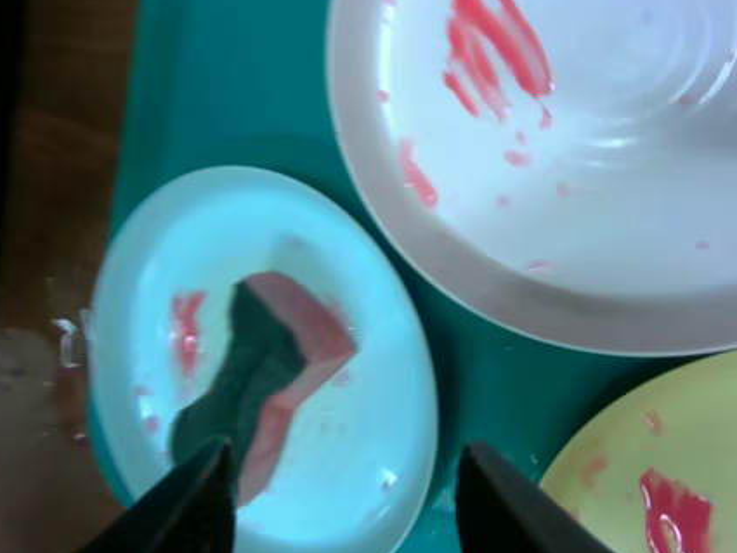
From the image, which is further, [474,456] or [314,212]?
[314,212]

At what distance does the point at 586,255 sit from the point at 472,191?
4.4 centimetres

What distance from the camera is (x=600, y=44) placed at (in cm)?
18.0

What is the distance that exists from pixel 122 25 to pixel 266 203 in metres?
0.14

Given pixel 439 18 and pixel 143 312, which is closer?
pixel 439 18

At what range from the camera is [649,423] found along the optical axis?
0.598 feet

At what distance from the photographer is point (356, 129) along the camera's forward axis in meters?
0.20

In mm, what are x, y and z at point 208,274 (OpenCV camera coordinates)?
(-76, -1, 265)

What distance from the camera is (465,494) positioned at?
0.299ft

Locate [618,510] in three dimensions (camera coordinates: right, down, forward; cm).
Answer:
(8.3, 7.8, 19.2)

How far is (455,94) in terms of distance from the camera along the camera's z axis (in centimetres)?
19.9

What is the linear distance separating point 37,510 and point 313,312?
26.1 centimetres

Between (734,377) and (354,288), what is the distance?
131mm

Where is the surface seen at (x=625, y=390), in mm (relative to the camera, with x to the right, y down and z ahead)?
(86, 38, 194)

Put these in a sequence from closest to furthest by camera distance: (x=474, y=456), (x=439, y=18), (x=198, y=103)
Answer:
1. (x=474, y=456)
2. (x=439, y=18)
3. (x=198, y=103)

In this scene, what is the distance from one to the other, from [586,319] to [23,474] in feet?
1.18

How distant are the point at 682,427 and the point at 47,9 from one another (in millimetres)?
372

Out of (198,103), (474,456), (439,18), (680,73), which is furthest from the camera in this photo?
(198,103)

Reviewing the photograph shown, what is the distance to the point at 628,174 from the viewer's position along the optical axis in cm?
18.2

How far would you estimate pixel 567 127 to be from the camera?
18.7 cm

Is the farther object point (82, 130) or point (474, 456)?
point (82, 130)

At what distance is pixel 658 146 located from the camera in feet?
0.58

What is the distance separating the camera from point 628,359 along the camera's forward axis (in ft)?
0.63
